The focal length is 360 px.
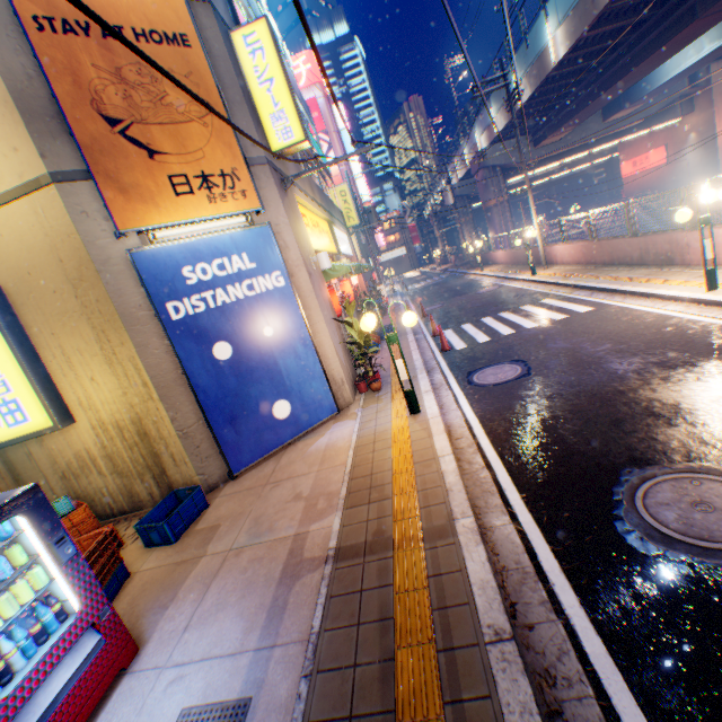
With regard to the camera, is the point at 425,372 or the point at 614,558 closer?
the point at 614,558

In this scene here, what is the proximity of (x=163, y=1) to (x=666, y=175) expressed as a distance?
145 feet

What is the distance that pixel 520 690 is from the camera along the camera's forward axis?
240 centimetres

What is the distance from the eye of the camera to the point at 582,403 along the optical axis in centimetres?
590

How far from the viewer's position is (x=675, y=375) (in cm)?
580

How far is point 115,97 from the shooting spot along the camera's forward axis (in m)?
5.86

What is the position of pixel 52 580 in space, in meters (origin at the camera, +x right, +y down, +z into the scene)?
(-2.80, 1.99, 3.28)

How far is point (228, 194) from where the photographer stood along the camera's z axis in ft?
22.8

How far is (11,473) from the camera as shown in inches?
274

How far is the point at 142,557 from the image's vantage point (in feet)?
17.8

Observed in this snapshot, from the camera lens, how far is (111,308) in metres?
5.98

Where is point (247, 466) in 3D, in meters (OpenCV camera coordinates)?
(-2.21, 2.06, 7.05)

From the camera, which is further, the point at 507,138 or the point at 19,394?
the point at 507,138

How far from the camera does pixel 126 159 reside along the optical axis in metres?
5.93

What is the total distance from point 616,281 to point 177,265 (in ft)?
42.1

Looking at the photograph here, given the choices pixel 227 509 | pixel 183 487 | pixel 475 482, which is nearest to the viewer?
pixel 475 482

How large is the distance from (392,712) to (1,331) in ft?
24.8

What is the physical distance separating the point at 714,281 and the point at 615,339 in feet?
8.83

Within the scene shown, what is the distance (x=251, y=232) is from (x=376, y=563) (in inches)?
245

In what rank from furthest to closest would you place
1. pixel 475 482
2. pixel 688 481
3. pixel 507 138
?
pixel 507 138, pixel 475 482, pixel 688 481

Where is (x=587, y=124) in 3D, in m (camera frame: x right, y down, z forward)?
(18.30, -19.12, 29.20)

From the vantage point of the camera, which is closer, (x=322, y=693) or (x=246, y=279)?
(x=322, y=693)

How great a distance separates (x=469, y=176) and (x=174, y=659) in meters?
48.5
